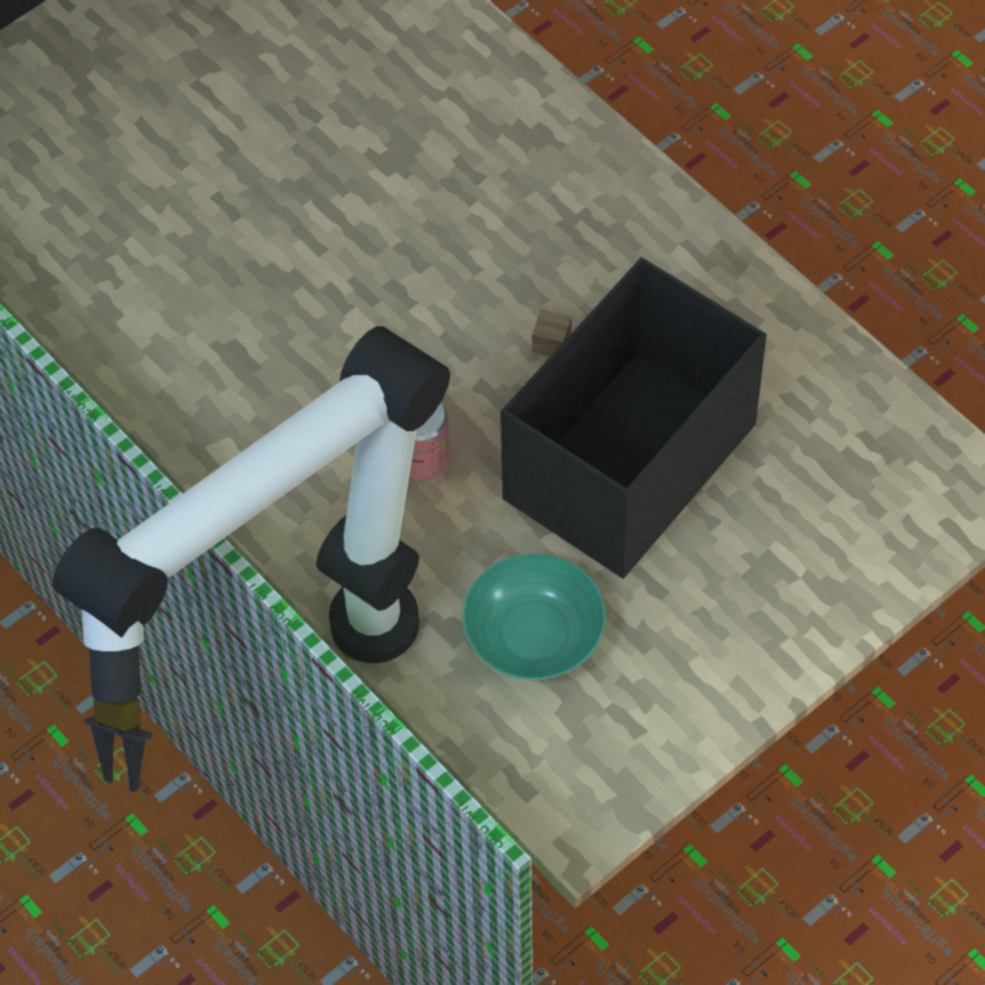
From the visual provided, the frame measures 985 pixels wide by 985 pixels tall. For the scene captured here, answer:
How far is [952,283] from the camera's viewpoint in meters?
4.786

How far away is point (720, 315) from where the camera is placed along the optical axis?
3714 millimetres

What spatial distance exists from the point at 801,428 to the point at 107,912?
126.7 cm

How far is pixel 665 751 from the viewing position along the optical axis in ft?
11.901

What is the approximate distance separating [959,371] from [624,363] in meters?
0.978

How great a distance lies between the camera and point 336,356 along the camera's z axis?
3.939 metres

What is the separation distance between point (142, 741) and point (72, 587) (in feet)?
0.646

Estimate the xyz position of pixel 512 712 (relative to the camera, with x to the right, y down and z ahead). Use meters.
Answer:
(0.026, 0.281, 3.658)

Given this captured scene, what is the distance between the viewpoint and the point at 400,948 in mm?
3986

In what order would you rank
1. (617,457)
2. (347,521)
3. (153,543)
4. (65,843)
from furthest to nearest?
(65,843)
(617,457)
(347,521)
(153,543)

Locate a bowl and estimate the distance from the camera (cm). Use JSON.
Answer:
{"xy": [534, 617], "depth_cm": 372.3}

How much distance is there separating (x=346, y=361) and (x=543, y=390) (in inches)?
18.03

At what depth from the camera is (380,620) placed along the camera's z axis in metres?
3.647

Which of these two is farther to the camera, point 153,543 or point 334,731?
point 334,731

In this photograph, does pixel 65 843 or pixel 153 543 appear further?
pixel 65 843

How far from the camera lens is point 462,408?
3.893 m

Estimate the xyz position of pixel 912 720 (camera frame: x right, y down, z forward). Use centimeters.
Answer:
(64.0, 34.8, 437.7)

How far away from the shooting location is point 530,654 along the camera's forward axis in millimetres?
3696
